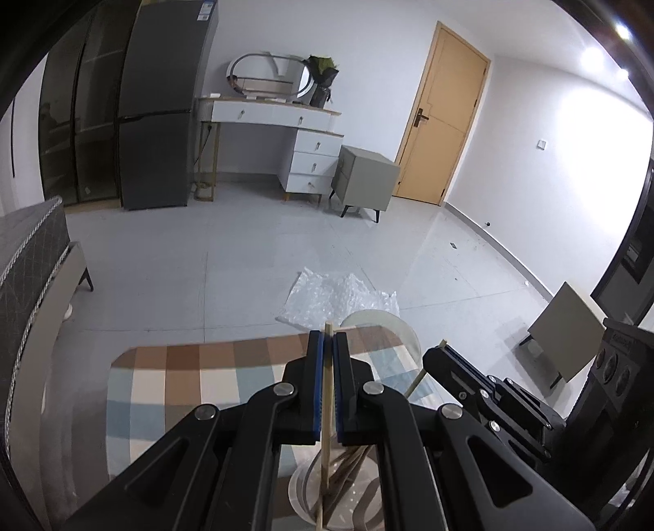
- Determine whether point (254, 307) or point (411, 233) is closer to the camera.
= point (254, 307)
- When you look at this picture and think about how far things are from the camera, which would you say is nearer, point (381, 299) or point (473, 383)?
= point (473, 383)
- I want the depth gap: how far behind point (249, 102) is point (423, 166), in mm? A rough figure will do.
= 1269
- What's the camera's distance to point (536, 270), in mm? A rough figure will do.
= 1845
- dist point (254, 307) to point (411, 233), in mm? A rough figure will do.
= 1416
